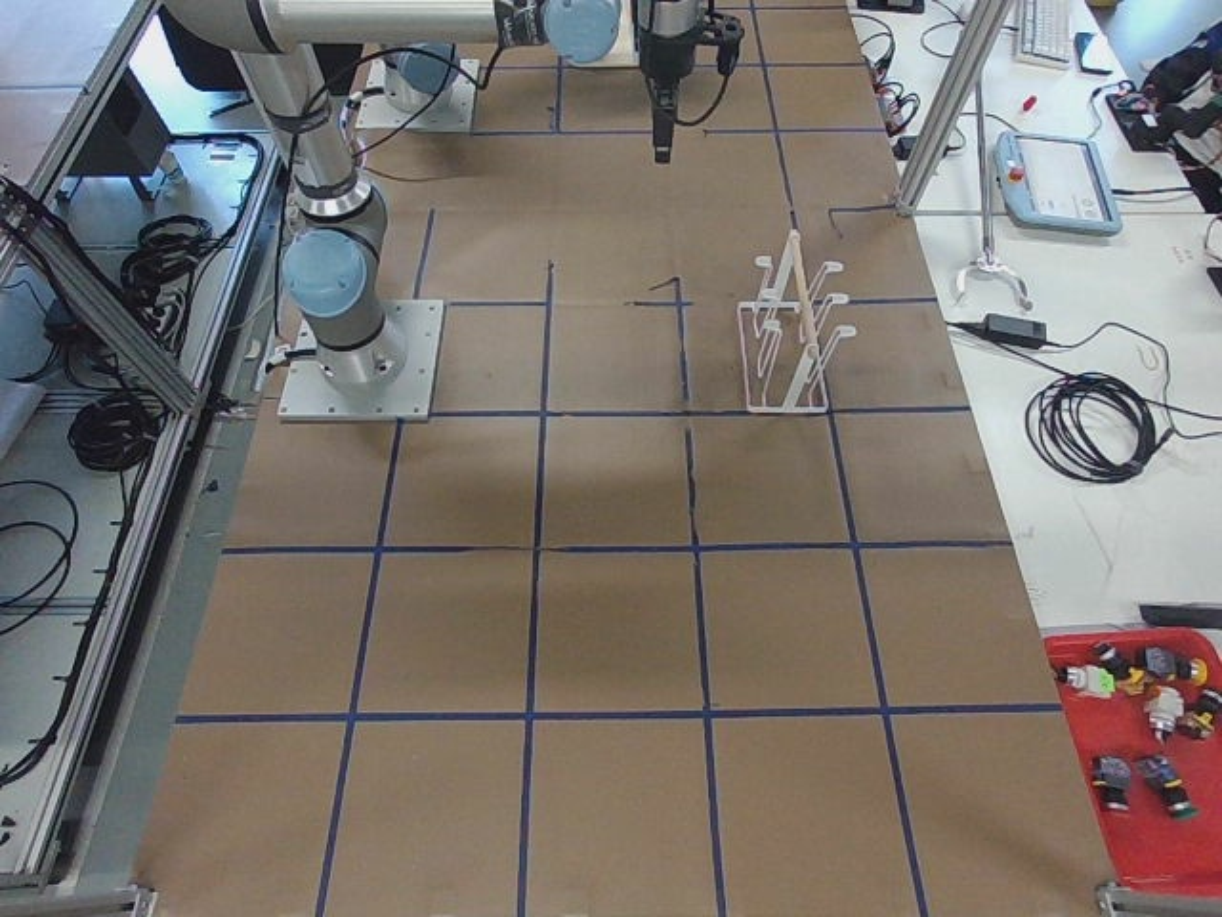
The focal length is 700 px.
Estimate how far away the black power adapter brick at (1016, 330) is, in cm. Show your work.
Physical span: about 11.5 cm
Edges: (985, 325), (1047, 334)
Apparent span = sqrt((1047 - 985)^2 + (334 - 325)^2) = 63 px
Depth = focal length * physical span / apparent span = 700 * 11.5 / 63 = 127.8 cm
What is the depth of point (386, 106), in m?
1.562
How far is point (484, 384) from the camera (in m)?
1.213
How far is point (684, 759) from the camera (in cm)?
91.5
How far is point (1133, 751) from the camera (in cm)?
97.8
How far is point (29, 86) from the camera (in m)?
1.584
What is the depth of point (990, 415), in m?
1.261
